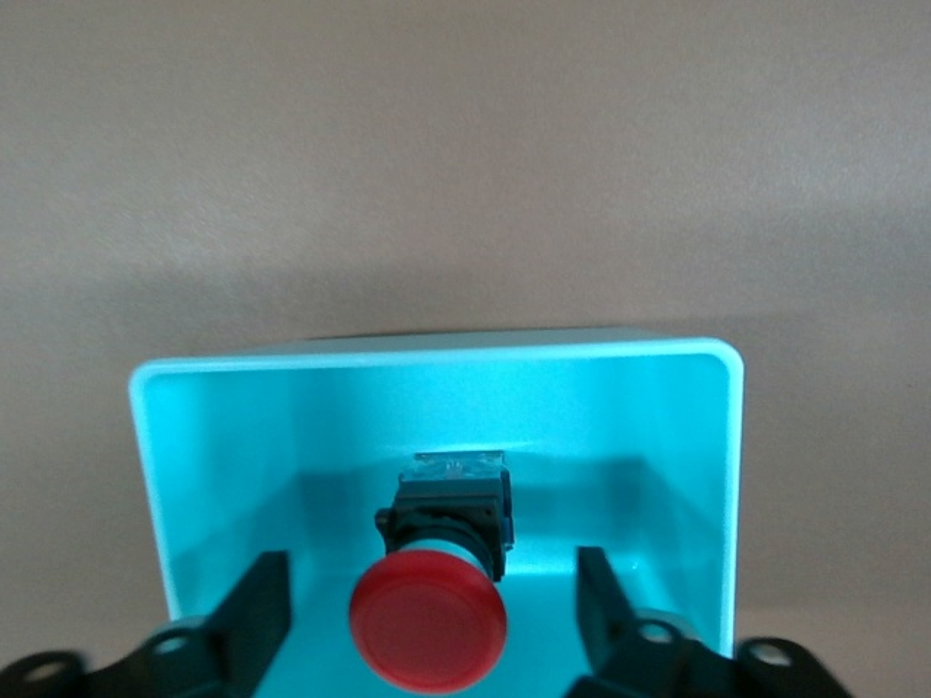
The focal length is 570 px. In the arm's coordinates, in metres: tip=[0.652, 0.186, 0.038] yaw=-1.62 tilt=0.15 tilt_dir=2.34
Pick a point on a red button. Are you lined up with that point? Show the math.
Red button: at (428, 621)
Where the gripper would land: (434, 568)
Gap right in the image ≈ 0.005 m
Gap up in the image ≈ 0.006 m, after correcting for the viewing angle (in raw pixels, the point is below the landing spot)
Image right, in the arm's axes = (cos(yaw), sin(yaw)) = (cos(-1.62), sin(-1.62)) = (-0.049, -0.999)
Image up, in the arm's axes = (-sin(yaw), cos(yaw)) = (0.999, -0.049)
Move = gap right · image right + gap up · image up = 0.005 · (-0.049, -0.999) + 0.006 · (0.999, -0.049) = (0.006, -0.005) m
New position = tip + move = (0.652, 0.186) + (0.006, -0.005) = (0.658, 0.181) m
Distance to move = √(0.006² + (-0.005)²) = 0.008 m
Lined up (within 0.02 m)? 0.008 < 0.02, so yes
